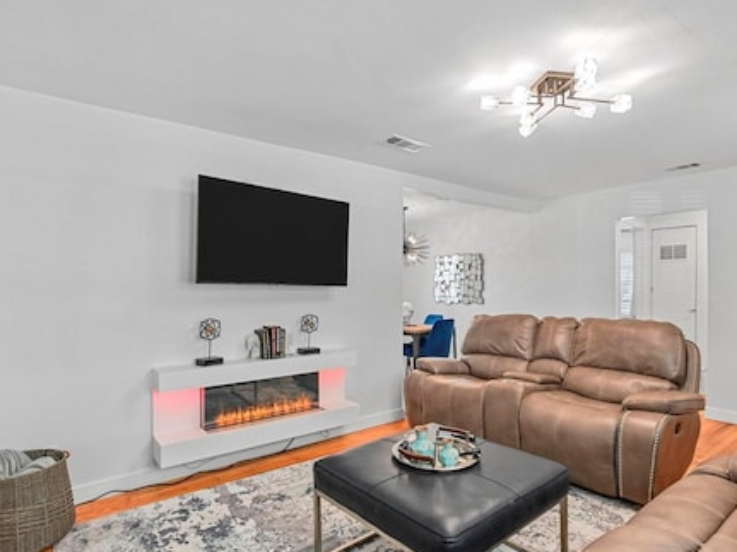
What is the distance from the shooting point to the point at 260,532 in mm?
2369

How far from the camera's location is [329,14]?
195 centimetres

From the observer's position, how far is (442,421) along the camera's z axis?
365 centimetres

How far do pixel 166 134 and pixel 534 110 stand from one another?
2.31 m

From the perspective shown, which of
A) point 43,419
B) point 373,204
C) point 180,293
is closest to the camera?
point 43,419

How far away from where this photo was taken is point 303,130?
131 inches

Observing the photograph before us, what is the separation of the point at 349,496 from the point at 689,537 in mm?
1173

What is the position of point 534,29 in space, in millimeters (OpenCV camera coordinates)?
(709, -1046, 2026)

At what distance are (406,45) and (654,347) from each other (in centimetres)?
251

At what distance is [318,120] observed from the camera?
10.2 ft

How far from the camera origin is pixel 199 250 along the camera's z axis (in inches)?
124

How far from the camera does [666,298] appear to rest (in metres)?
5.36

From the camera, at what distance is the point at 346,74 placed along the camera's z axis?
247 centimetres

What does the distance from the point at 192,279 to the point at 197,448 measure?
1116 mm

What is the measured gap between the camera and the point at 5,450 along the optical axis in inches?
97.5

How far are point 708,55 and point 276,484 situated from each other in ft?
10.9

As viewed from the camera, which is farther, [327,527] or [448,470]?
[327,527]

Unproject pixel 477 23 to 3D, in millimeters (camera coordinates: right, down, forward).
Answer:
(457, -1049, 1982)

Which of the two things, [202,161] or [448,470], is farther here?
[202,161]

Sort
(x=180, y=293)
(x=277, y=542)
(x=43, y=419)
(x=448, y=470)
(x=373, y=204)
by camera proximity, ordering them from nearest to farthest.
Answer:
(x=448, y=470) → (x=277, y=542) → (x=43, y=419) → (x=180, y=293) → (x=373, y=204)

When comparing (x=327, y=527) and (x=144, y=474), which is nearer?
(x=327, y=527)

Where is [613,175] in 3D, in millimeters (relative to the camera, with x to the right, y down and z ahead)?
(2413, -985, 4615)

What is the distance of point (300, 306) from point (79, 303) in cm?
152
